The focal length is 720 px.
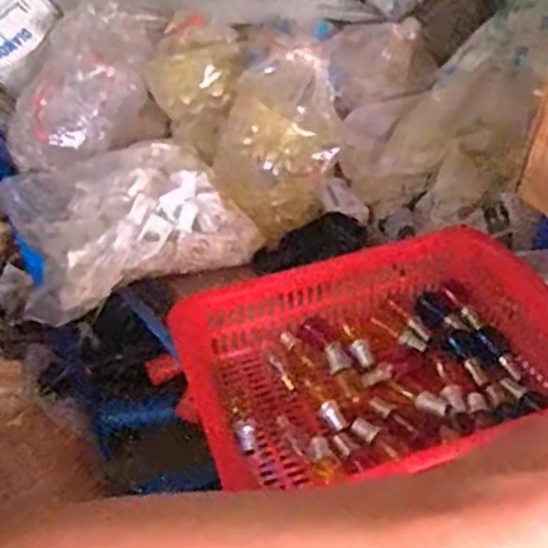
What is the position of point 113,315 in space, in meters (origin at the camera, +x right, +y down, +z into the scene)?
(-0.282, 0.072, 1.263)

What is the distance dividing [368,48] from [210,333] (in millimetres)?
343

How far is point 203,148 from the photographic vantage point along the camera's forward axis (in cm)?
77.9

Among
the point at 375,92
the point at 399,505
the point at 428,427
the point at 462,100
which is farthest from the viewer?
the point at 375,92

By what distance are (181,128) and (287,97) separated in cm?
15.7

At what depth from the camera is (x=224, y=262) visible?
2.198 feet

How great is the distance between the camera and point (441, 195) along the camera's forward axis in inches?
25.44

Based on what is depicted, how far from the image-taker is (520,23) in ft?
2.123

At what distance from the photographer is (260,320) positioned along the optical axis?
0.589 metres

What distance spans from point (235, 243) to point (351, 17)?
11.03 inches

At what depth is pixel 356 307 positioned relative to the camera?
610 mm

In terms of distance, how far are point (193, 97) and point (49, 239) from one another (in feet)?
0.663

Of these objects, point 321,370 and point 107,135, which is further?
point 107,135

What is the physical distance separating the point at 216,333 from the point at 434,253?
0.201 metres

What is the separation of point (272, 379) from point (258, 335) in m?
0.043

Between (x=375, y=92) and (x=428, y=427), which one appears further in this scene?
(x=375, y=92)

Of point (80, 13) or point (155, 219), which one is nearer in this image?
point (155, 219)

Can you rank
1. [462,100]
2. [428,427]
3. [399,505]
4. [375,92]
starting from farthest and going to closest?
1. [375,92]
2. [462,100]
3. [428,427]
4. [399,505]

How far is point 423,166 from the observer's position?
0.680 metres

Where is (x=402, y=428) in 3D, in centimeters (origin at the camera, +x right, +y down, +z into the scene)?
(9.4, 11.4, 52.4)

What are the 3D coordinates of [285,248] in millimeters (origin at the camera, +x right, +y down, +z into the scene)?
(12, -25, 693)

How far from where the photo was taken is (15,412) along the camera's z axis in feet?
4.979

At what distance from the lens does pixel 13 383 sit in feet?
4.929
